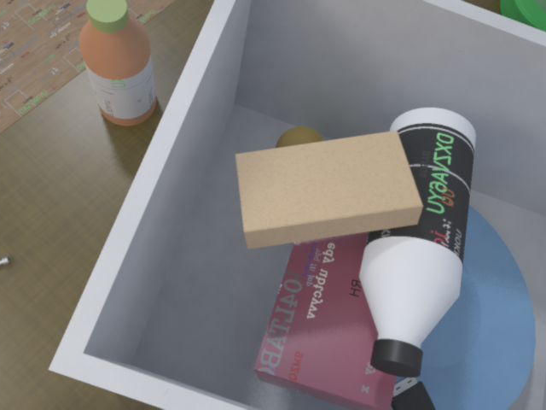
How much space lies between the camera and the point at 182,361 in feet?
1.504

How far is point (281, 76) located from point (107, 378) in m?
0.317

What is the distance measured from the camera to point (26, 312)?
1.490 feet

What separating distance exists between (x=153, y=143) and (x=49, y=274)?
24.5 centimetres

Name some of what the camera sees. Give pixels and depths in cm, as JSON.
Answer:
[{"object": "box", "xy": [326, 190], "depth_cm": 32.2}, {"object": "bottle", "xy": [118, 62], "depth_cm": 42.6}]

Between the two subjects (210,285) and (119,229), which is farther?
(210,285)

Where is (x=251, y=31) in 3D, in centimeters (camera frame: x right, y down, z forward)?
(-1.8, -14.4, 43.1)

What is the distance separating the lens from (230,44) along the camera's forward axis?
373 mm

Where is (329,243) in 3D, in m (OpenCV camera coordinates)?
(0.044, 0.030, 0.400)

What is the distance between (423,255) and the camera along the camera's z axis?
1.045 feet

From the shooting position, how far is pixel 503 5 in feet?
2.090

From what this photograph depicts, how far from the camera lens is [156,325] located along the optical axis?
465 mm

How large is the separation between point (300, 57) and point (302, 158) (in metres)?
0.143

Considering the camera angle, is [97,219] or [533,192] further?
[533,192]

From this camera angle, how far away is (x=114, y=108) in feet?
1.613

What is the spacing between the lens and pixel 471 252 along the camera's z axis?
20.28 inches

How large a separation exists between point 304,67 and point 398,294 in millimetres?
226

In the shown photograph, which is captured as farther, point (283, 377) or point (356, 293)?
point (356, 293)
